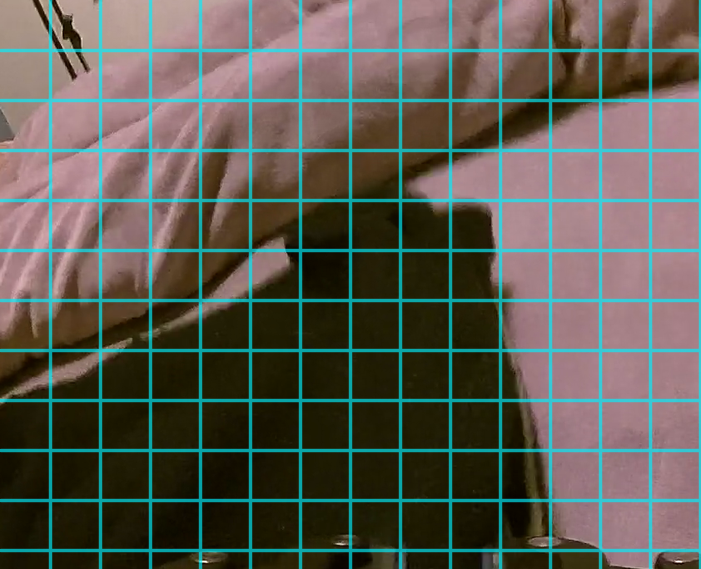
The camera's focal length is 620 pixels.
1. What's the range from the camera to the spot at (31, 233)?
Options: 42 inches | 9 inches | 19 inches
19 inches
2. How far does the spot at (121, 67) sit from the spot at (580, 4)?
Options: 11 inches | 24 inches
24 inches
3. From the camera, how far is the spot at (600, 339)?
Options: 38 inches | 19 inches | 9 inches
9 inches
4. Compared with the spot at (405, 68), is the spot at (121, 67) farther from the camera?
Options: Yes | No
Yes
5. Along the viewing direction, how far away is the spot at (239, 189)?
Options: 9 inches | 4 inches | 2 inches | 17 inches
17 inches
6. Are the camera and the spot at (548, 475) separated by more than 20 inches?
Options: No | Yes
No
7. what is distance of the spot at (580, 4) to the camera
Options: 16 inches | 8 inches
16 inches
